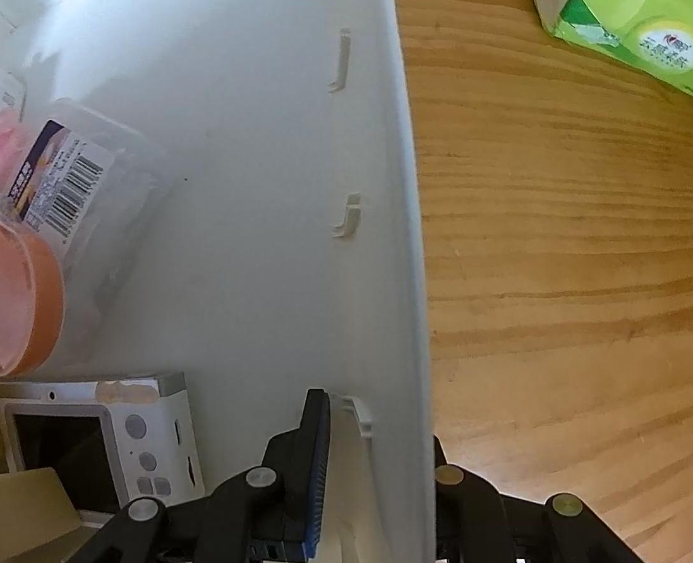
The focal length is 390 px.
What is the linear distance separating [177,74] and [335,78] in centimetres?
7.1

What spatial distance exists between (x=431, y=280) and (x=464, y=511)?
0.324ft

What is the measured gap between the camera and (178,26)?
146 millimetres

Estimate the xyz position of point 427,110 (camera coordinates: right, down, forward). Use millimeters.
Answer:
(35, -75, 159)

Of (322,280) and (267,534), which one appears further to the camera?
(322,280)

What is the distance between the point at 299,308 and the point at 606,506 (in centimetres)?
18.2

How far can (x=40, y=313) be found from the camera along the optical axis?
0.09 m

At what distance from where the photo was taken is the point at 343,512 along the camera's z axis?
12.0cm

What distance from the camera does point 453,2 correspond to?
166 mm

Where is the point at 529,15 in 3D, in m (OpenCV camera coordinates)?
(0.103, -0.153, 0.168)

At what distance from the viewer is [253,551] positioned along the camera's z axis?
0.192 ft

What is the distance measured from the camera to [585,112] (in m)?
0.16

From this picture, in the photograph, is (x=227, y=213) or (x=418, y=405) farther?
(x=227, y=213)

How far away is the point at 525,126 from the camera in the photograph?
0.525ft

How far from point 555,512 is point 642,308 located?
5.73 inches

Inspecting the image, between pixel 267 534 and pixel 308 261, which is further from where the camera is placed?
pixel 308 261

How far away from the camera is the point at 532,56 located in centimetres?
16.5
